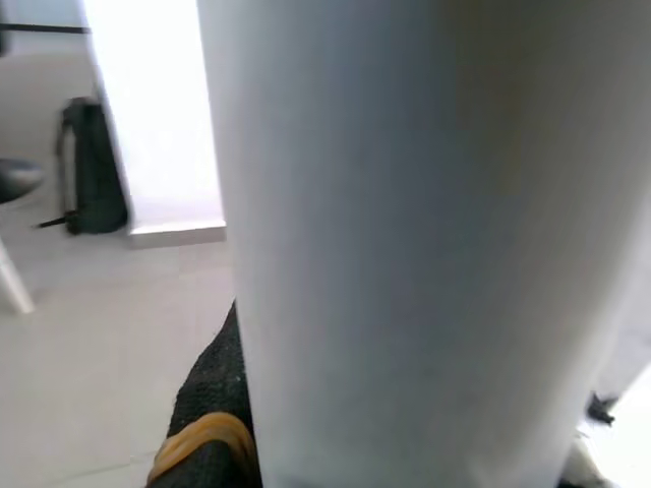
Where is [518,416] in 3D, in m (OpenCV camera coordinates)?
(0.031, 0.029, 0.066)

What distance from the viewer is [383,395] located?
6.5 cm

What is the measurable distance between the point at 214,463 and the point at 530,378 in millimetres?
52

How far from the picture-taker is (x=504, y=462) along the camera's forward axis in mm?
69

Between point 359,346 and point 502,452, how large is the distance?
3.2cm

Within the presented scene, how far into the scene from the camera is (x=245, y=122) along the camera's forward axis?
0.061 meters

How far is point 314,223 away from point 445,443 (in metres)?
0.042

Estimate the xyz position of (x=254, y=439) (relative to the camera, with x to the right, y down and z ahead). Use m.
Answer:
(-0.013, 0.036, 0.072)

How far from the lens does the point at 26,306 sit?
1.028 metres

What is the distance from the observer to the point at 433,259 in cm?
5.9

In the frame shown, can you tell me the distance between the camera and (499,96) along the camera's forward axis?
53 mm

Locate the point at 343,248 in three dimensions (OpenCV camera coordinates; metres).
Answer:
(0.002, 0.002, 0.060)

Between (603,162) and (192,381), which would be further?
(192,381)

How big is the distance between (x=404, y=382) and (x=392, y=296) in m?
0.014

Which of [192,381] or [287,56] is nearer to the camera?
[287,56]

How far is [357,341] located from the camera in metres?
0.063

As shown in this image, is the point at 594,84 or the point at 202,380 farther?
the point at 202,380

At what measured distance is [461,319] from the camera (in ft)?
0.198

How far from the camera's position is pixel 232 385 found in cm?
7.5
